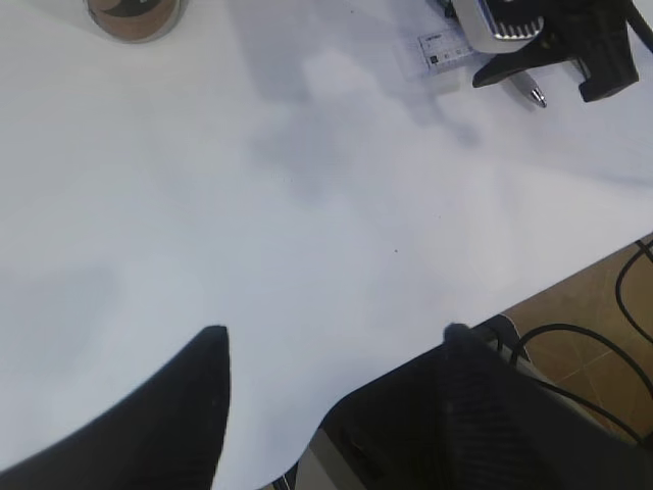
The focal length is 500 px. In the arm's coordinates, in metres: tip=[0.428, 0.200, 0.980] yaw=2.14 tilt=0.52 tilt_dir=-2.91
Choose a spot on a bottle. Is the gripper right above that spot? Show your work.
Bottle: at (135, 20)
Where the gripper would land: (270, 316)
Error right in the image ≈ -0.085 m
Error up in the image ≈ 0.173 m
Image right, in the arm's axes = (cos(yaw), sin(yaw)) = (cos(2.14), sin(2.14)) = (-0.539, 0.842)
Image up, in the arm's axes = (-sin(yaw), cos(yaw)) = (-0.842, -0.539)
Move = error right · image right + error up · image up = -0.085 · (-0.539, 0.842) + 0.173 · (-0.842, -0.539) = (-0.100, -0.165) m
Target = tip + move = (0.428, 0.200) + (-0.100, -0.165) = (0.328, 0.035) m
Length of the move = √((-0.100)² + (-0.165)²) = 0.193 m
Lined up (within 0.02 m)? 0.193 ≥ 0.02, so no
